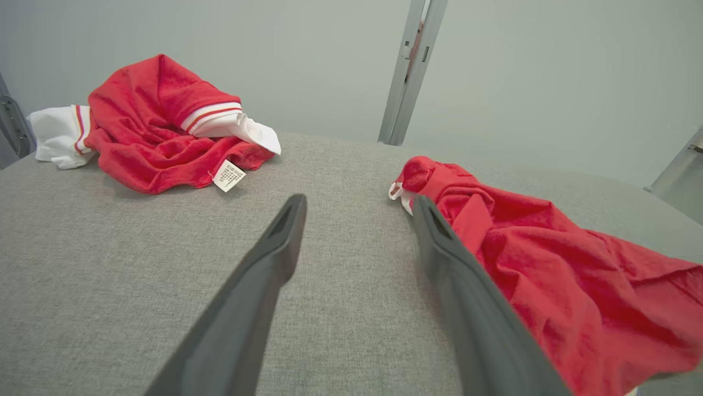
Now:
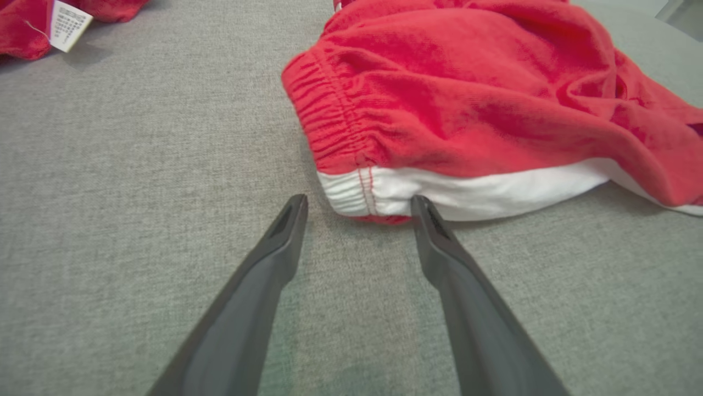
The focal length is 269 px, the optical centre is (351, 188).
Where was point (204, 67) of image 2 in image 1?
hidden
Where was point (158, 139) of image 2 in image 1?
hidden
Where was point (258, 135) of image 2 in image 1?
[332, 266]
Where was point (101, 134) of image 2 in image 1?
[240, 249]
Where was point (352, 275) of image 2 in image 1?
[383, 375]
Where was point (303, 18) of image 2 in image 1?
[364, 184]
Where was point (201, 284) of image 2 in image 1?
[292, 361]
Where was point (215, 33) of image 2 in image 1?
[308, 188]
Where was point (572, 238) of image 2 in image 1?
hidden
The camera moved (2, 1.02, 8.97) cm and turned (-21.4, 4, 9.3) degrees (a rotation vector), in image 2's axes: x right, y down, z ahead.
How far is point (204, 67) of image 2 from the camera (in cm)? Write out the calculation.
Match in image 1: hidden, so can't triangulate
Estimated depth ≈ 16.1 cm
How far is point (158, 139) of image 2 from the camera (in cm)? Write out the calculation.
Match in image 1: hidden, so can't triangulate
Estimated depth ≈ 12.8 cm
